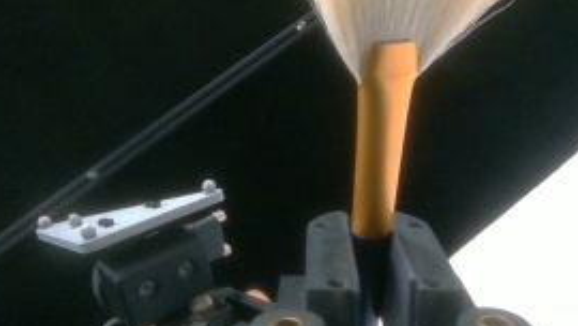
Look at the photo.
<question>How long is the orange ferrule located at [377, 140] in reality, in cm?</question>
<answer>3.9</answer>
